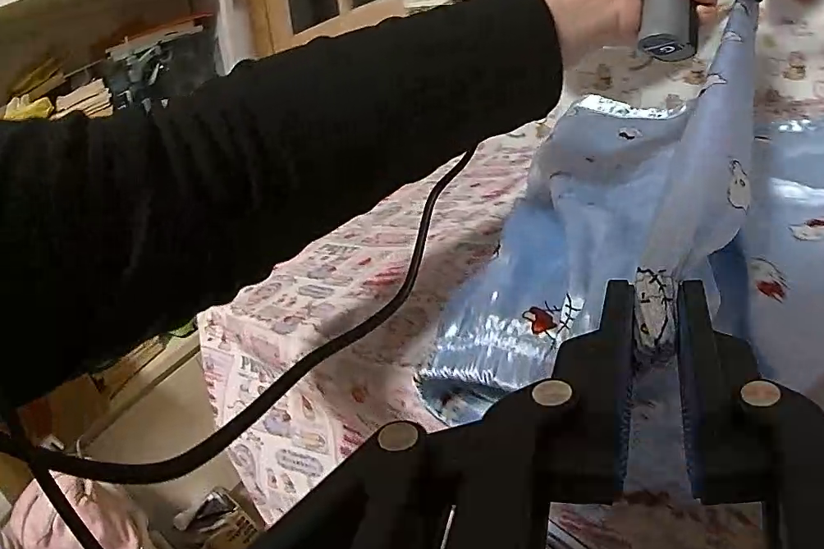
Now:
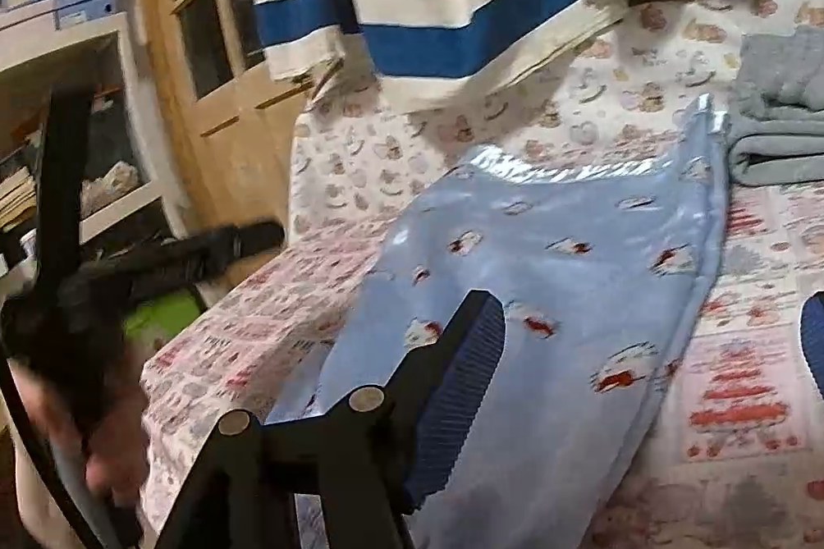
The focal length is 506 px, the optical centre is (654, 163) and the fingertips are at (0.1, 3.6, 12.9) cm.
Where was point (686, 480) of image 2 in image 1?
out of view
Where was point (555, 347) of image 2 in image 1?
[801, 243]
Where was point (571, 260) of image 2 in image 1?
[786, 181]
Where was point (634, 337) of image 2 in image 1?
out of view
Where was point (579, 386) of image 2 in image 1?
out of view
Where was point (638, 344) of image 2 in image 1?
out of view
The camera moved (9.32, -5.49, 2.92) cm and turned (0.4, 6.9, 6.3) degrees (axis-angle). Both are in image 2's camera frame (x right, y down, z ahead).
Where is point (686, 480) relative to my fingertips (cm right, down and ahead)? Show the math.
Match in image 1: out of view, so can't triangulate
Depth by eye ≈ 16.4 cm
Right of the camera ≈ 1.2 cm
Down from the camera ≈ 12.0 cm
From the fingertips = (right, down, depth) − fingertips = (1.2, 12.0, 16.4) − (0.1, 3.6, 12.9) = (1.1, 8.4, 3.5) cm
If I closed now, would that point be between the fingertips? no
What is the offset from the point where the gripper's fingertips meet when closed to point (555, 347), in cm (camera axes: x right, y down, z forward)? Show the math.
Match in image 1: (801, 243)
Lens distortion: small
With the camera's turn undone = (801, 243) rotated by (-0.4, -6.9, -6.3) degrees = (745, 231)
Parallax in x = 745 − 555 = 190 px
Pixels from centre = 745 − 654 = 91 px
Depth = (focal length × move right − pixels from centre × move ahead) / parallax = (506 × 9.32 − 91 × 2.92) / 190 = (4715.92 − 265.72) / 190 = 4450.2 / 190 = 23.4 cm
Right of the camera ≈ -4.9 cm
Down from the camera ≈ 9.0 cm
From the fingertips = (right, down, depth) − fingertips = (-4.9, 9.0, 23.4) − (0.1, 3.6, 12.9) = (-5.0, 5.4, 10.5) cm
If I closed now, would that point be between the fingertips? no
